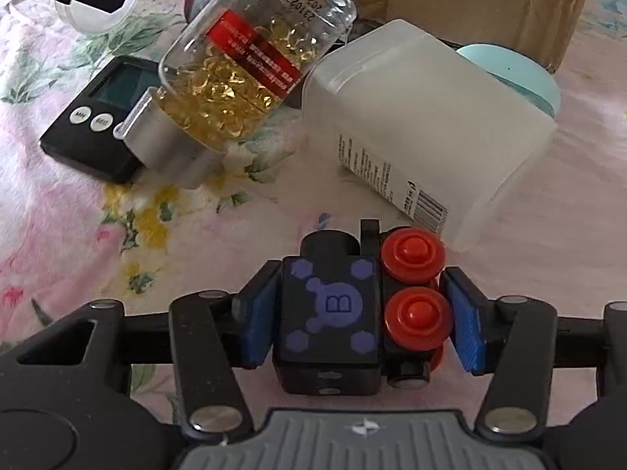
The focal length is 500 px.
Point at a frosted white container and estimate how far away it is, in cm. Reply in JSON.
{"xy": [429, 116], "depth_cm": 17.3}
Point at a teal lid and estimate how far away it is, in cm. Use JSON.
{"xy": [516, 69], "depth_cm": 22.8}
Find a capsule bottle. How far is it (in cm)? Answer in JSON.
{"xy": [242, 63], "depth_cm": 16.2}
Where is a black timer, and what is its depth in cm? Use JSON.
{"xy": [105, 116], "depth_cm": 20.1}
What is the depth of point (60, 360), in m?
0.07
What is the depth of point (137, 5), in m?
0.27
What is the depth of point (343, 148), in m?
0.19
